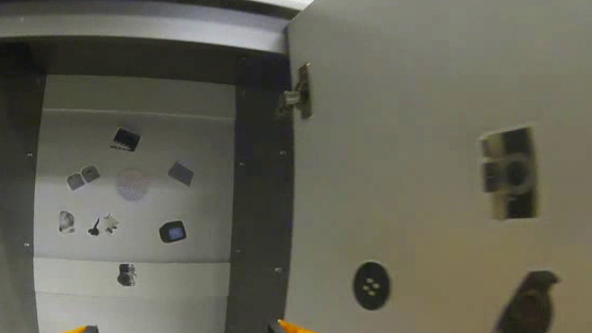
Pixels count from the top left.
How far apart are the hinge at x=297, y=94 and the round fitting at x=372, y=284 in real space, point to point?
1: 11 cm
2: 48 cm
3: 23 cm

3

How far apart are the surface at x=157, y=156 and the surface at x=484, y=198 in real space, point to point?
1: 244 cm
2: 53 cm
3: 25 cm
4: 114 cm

2

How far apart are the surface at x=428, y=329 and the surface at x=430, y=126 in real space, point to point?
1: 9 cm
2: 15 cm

2

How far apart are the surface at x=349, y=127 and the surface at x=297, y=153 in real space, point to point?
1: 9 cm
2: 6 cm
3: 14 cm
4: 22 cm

1

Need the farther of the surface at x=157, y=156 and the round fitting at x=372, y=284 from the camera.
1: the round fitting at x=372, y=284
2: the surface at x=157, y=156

2

